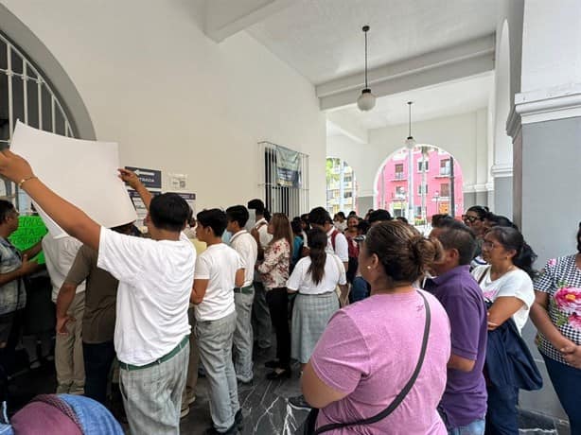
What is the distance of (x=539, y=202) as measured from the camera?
6.60 feet

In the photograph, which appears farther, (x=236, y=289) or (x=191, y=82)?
(x=191, y=82)

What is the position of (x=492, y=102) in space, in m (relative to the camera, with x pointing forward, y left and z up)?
(6.30, -4.19, 2.39)

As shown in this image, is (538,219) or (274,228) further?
(274,228)

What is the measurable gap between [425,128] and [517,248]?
9.00m

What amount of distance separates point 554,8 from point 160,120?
3.58 metres

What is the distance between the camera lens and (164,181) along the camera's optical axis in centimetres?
355

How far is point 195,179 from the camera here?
395 cm

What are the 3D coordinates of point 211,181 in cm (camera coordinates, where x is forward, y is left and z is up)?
(420, 109, 50)

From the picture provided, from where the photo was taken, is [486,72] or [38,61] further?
[486,72]

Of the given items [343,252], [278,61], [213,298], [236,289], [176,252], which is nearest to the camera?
[176,252]

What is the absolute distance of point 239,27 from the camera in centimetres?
395

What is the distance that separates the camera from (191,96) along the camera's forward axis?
387 centimetres

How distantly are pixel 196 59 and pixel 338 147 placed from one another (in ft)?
25.4

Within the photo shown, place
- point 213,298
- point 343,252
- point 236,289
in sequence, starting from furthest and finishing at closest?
point 343,252 → point 236,289 → point 213,298

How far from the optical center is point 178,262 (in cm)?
128

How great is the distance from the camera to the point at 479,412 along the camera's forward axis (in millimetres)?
1179

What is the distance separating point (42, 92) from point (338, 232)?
324 centimetres

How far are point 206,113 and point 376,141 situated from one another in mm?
7390

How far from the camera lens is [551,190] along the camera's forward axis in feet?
6.50

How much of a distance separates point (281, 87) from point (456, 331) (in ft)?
17.9

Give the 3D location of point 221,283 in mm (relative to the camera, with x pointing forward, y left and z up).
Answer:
(1898, 429, -412)

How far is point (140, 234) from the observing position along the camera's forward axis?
277 centimetres
